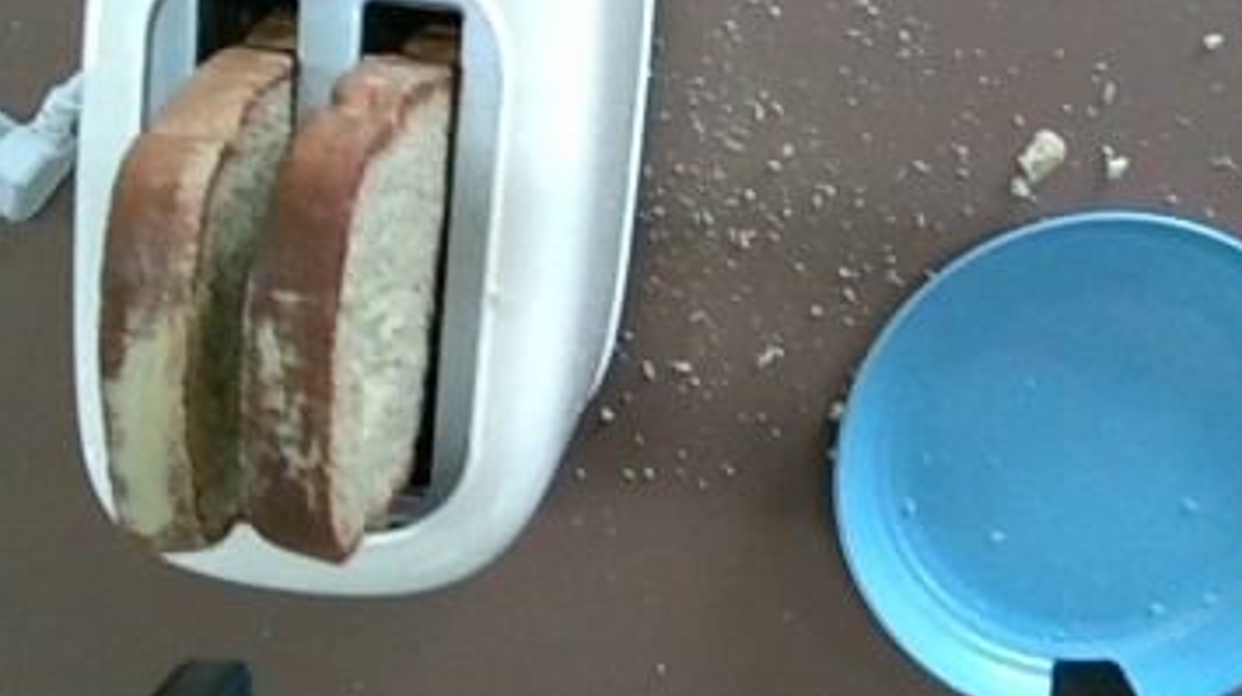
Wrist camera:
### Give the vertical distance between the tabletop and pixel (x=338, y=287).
Its height is 23.3 cm.

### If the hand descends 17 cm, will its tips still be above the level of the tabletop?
yes

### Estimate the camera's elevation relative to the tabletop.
The camera is at 49.3 cm.

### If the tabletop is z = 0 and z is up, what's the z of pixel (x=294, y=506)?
It's 23.0 cm up.

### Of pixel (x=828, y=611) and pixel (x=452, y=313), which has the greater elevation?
Pixel (x=452, y=313) is higher.

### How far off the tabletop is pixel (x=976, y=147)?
Its height is 0.0 cm.

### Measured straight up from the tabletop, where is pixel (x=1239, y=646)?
Its height is 1.9 cm.

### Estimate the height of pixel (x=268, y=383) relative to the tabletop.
Its height is 23.6 cm.

